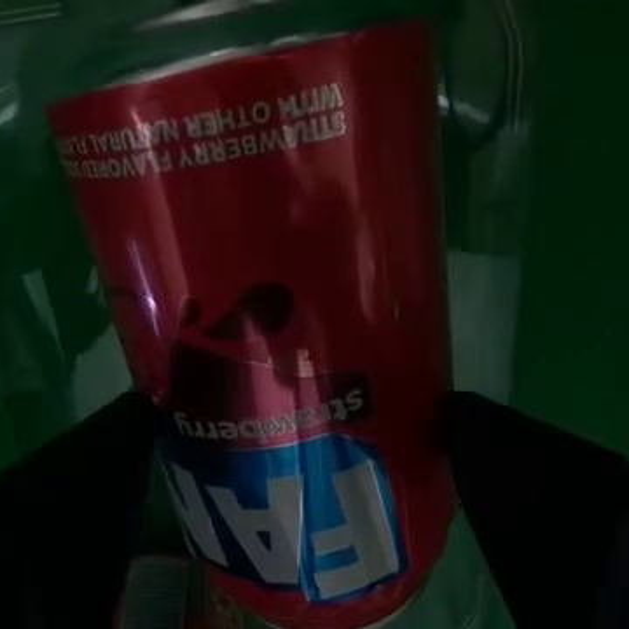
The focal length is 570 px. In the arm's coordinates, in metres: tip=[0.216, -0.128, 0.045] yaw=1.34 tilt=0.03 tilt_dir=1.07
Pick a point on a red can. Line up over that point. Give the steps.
Red can: pixel (273, 332)
Spot straight below the gripper: (294, 418)
Error right in the picture ≈ -0.006 m
Error up in the picture ≈ 0.024 m
Picture right, in the arm's axes = (cos(yaw), sin(yaw)) = (cos(1.34), sin(1.34)) = (0.229, 0.973)
Picture up, in the arm's axes = (-sin(yaw), cos(yaw)) = (-0.973, 0.229)
Move = error right × picture right + error up × picture up = -0.006 × (0.229, 0.973) + 0.024 × (-0.973, 0.229) = (-0.025, 0.000) m
New position = tip + move = (0.216, -0.128) + (-0.025, 0.000) = (0.191, -0.128) m
Length of the move = √((-0.025)² + 0.000²) = 0.025 m
Already lined up (within 0.02 m)? 0.025 ≥ 0.02, so no
